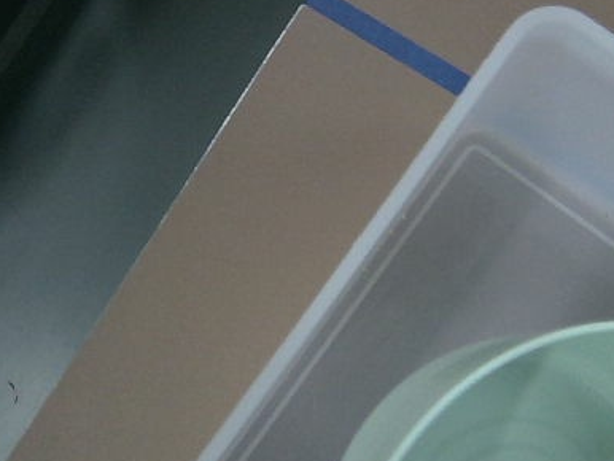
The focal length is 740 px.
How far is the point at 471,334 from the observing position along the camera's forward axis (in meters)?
0.29

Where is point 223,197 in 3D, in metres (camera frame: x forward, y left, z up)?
(0.300, 0.034, 0.013)

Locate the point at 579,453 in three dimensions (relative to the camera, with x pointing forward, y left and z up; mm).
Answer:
(225, -81, -66)

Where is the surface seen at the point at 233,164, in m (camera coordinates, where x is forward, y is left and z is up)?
(0.301, 0.030, 0.027)

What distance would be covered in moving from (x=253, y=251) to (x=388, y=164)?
0.07 m

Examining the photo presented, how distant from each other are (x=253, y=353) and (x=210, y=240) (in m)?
0.05

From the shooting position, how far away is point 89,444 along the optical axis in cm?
29.2

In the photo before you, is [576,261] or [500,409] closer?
[500,409]

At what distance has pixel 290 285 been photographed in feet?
0.97

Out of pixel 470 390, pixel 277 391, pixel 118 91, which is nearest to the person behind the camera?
pixel 470 390

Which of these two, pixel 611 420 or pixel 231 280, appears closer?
pixel 611 420

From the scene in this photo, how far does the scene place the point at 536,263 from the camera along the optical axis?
0.30 metres

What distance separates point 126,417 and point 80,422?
0.061 feet

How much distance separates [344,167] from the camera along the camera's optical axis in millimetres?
300

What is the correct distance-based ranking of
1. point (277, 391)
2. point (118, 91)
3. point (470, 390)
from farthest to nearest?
1. point (118, 91)
2. point (277, 391)
3. point (470, 390)

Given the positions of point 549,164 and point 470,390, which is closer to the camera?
point 470,390

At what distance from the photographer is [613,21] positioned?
1.001ft

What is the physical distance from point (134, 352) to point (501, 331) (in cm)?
14.5

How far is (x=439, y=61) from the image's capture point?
304 millimetres

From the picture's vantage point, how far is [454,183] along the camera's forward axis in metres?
0.30

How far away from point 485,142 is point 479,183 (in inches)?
0.67

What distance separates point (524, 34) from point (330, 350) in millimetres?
142

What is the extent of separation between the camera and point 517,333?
294 mm
